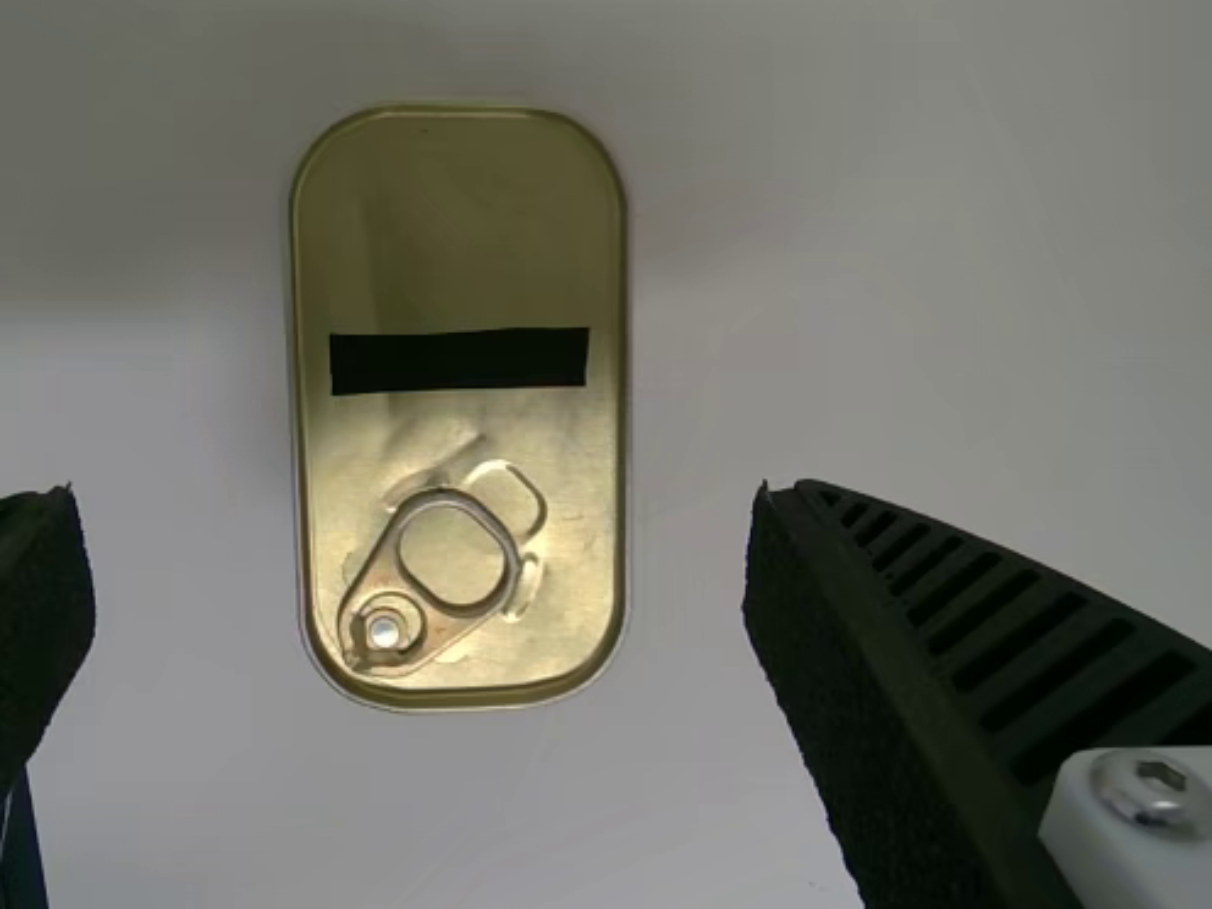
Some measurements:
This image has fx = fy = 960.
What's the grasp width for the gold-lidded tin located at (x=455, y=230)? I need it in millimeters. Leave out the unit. 56
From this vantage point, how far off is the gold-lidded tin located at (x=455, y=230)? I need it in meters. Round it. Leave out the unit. 0.16
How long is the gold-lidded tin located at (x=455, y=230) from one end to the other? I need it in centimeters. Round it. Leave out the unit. 10
